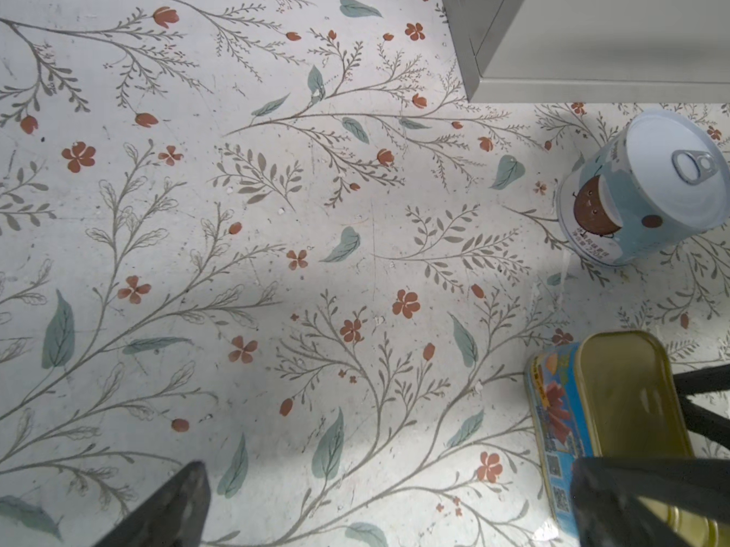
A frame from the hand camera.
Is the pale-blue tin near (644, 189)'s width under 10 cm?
yes

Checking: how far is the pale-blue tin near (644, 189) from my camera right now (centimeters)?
The depth is 20.1 cm.

